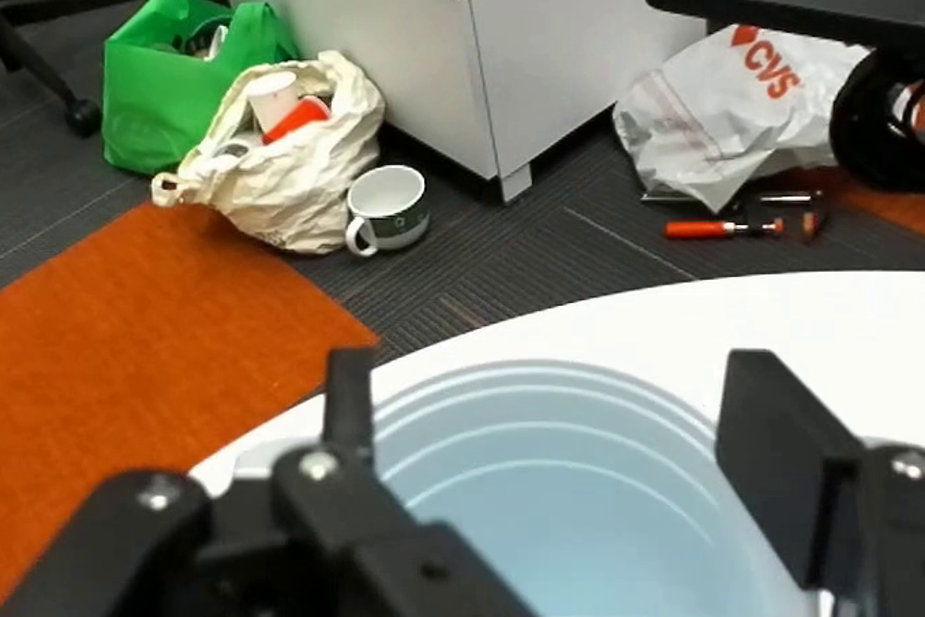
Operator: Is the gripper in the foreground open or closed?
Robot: Open
Operator: Is the breadth of the mug located at [399, 230] smaller than 0.06 metres?
Robot: no
Operator: Between the green bag located at [148, 109] and the orange mat located at [27, 411], how far is it (metres)?
Robot: 0.53
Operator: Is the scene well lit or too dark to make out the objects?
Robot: Well lit
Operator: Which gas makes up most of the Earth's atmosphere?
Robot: Nitrogen
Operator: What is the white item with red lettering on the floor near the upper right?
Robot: It is a CVS plastic bag.
